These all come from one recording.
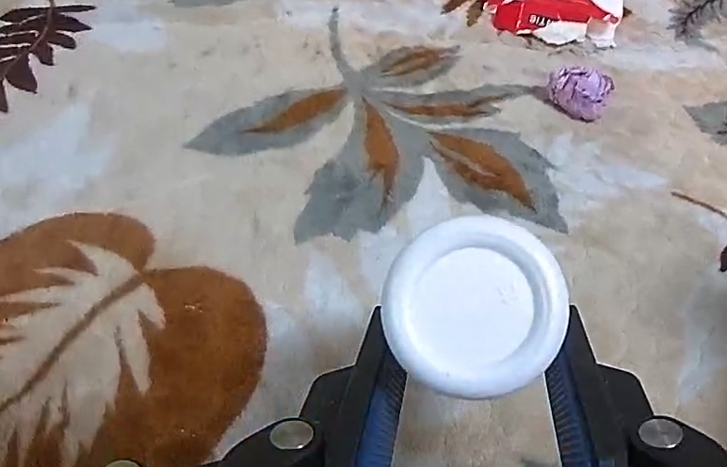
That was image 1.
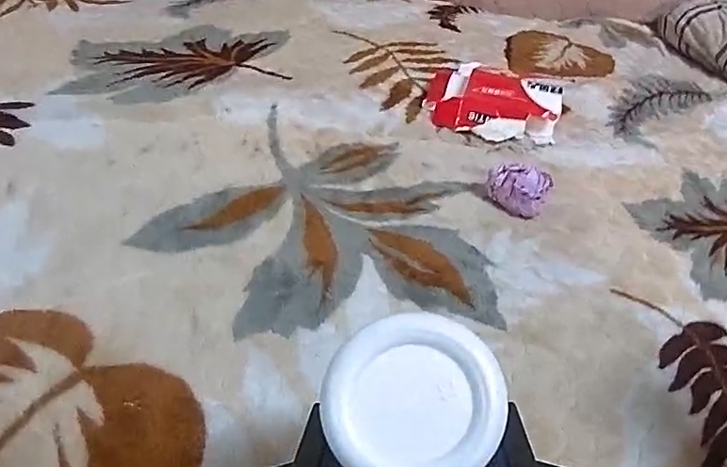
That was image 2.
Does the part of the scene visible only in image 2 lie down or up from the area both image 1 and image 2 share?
up
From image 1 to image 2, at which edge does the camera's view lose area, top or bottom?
bottom
